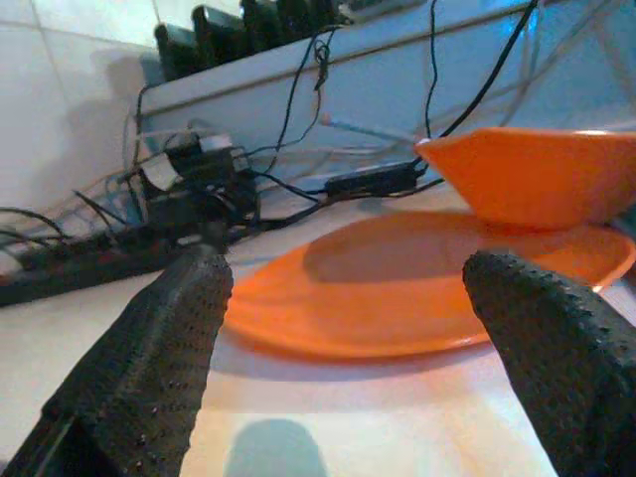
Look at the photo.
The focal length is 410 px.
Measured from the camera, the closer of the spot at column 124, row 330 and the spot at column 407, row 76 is the spot at column 124, row 330.
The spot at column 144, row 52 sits 77.5 cm from the camera.
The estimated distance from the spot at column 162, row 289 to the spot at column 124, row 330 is 1.2 cm.
